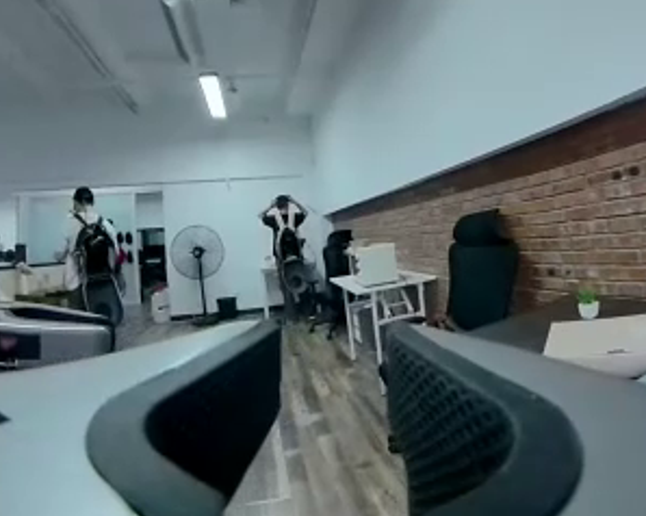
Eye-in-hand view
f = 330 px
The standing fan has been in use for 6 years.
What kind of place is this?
An office-like room
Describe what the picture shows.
Two people wearing backpacks stand at the far side of a room with desks, black chairs, a standing fan and a partly brick wall, seen from between two dark gripper fingers.
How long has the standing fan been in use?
6 years
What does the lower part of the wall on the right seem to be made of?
Brick
distance camera the cream box at column 616, row 341
Answer in cm. A rough figure will do. Just the number.
60
